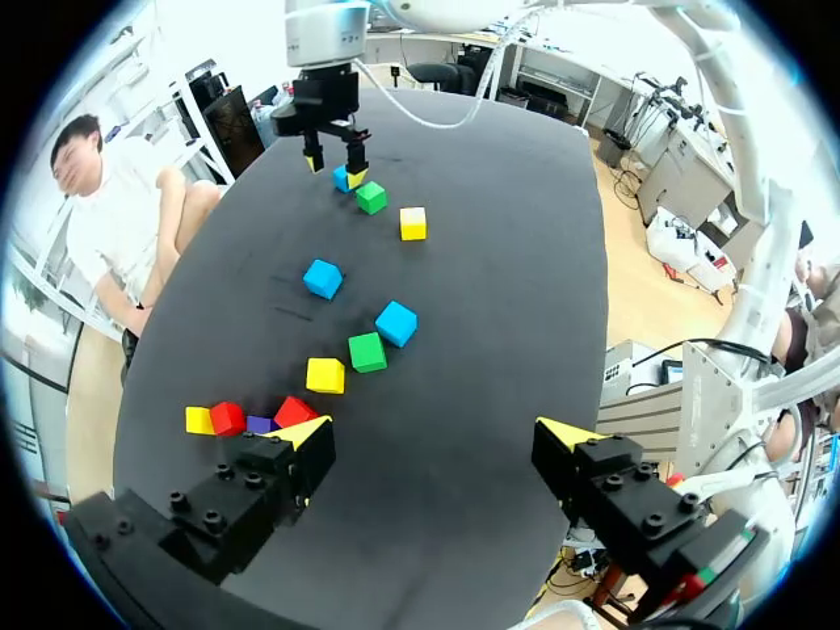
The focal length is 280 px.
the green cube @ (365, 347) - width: 3.3 centimeters.
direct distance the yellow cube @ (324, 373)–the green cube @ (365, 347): 4.7 centimeters.
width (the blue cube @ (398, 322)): 3.5 centimeters.
